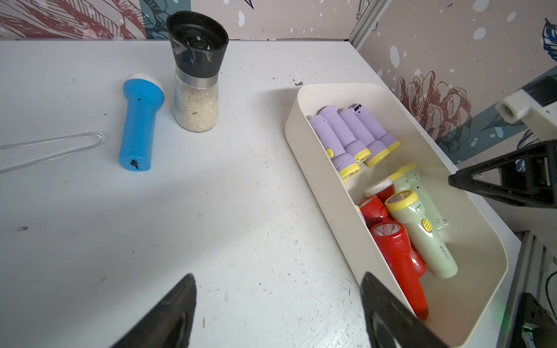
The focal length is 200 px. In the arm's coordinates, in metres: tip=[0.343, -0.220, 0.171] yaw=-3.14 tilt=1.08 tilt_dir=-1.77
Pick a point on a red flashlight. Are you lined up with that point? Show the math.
Red flashlight: pixel (389, 233)
Where the gripper would land if lowered vertically: (228, 294)
Offset right in the picture ~ 0.196 m
Offset up in the picture ~ 0.066 m
Picture right, in the arm's axes = (cos(yaw), sin(yaw)) = (cos(-3.14), sin(-3.14)) = (-1.000, -0.002)
Picture up, in the arm's axes = (-sin(yaw), cos(yaw)) = (0.002, -1.000)
Move = offset right * picture right + offset up * picture up = 0.196 * (-1.000, -0.002) + 0.066 * (0.002, -1.000) = (-0.196, -0.066) m
New position = tip + move = (0.343, -0.220) + (-0.196, -0.066) = (0.147, -0.286) m
Length of the move = sqrt((-0.196)**2 + (-0.066)**2) = 0.207 m
Lined up (within 0.02 m)? 0.207 >= 0.02, so no
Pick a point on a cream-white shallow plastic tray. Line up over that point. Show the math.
Cream-white shallow plastic tray: pixel (459, 296)
Where the gripper would land if lowered vertically: (228, 294)
Offset right in the picture ~ 0.312 m
Offset up in the picture ~ 0.000 m
Picture right, in the arm's axes = (cos(yaw), sin(yaw)) = (cos(-3.14), sin(-3.14)) = (-1.000, -0.002)
Picture up, in the arm's axes = (-sin(yaw), cos(yaw)) = (0.002, -1.000)
Move = offset right * picture right + offset up * picture up = 0.312 * (-1.000, -0.002) + 0.000 * (0.002, -1.000) = (-0.312, -0.001) m
New position = tip + move = (0.343, -0.220) + (-0.312, -0.001) = (0.031, -0.221) m
Length of the move = sqrt((-0.312)**2 + (-0.001)**2) = 0.312 m
Lined up already (within 0.02 m)? 0.312 >= 0.02, so no
